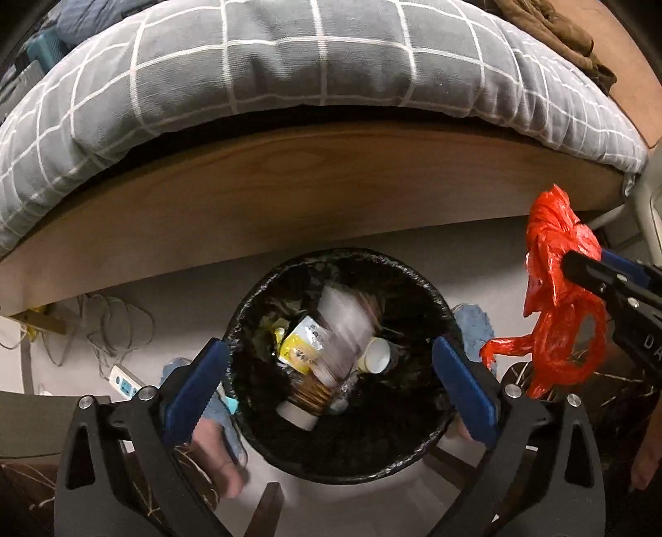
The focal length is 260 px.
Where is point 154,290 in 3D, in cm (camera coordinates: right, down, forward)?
(-43.4, 4.8, 52.8)

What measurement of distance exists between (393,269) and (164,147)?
0.268m

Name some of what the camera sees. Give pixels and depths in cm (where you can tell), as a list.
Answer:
- black bag [439, 306]: 28.5 cm
- white power strip [124, 380]: 42.0 cm
- paper cup [375, 355]
- brown snack box [344, 335]: 36.1 cm
- wooden side board [290, 186]: 19.9 cm
- yellow packet [300, 351]: 35.9 cm

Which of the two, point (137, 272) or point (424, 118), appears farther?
point (137, 272)

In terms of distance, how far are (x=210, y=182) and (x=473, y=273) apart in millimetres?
612

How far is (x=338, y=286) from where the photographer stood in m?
0.349

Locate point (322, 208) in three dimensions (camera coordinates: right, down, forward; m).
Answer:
(-0.006, -0.060, 0.240)

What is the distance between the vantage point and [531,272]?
132mm

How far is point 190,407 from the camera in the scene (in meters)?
0.071

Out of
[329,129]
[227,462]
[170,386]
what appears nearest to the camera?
[170,386]

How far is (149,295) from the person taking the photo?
0.522m

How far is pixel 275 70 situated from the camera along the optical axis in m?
0.091

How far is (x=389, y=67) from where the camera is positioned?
9.8cm

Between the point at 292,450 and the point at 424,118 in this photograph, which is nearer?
the point at 424,118

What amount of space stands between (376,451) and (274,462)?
128 millimetres

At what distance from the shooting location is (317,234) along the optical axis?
11.32 inches

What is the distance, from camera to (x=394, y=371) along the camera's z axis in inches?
15.06

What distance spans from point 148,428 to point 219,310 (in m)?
0.519
